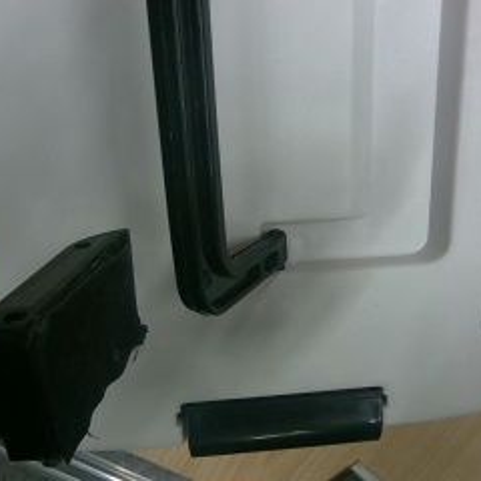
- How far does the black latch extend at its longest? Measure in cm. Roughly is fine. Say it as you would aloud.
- Seven centimetres.
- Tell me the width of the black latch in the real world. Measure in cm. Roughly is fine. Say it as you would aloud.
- Two centimetres.
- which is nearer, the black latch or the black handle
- The black handle.
